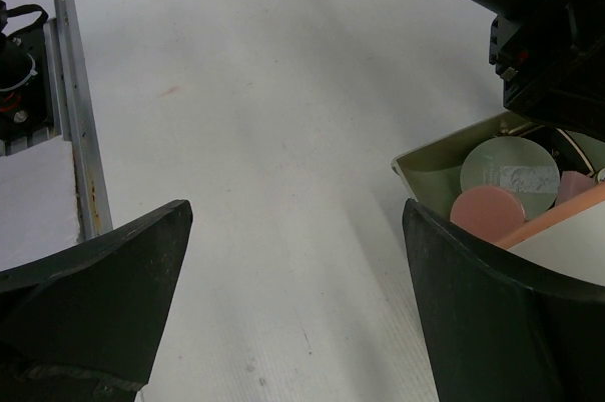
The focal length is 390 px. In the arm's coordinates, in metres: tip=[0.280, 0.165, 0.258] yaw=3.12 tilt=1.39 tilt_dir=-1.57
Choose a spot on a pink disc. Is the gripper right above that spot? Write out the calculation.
Pink disc: at (487, 211)
Spot straight below the gripper: (336, 311)
Gap right in the image: about 0.129 m
Gap up in the image: about 0.065 m
Image right, in the arm's axes = (cos(yaw), sin(yaw)) = (cos(3.12), sin(3.12)) = (-1.000, 0.022)
Image up, in the arm's axes = (-sin(yaw), cos(yaw)) = (-0.022, -1.000)
Move = gap right * image right + gap up * image up = 0.129 * (-1.000, 0.022) + 0.065 * (-0.022, -1.000) = (-0.130, -0.062) m
Goal = tip + move = (0.280, 0.165) + (-0.130, -0.062) = (0.150, 0.103) m
Distance to move = sqrt((-0.130)^2 + (-0.062)^2) = 0.144 m
Lined up (within 0.02 m)? 0.144 >= 0.02, so no
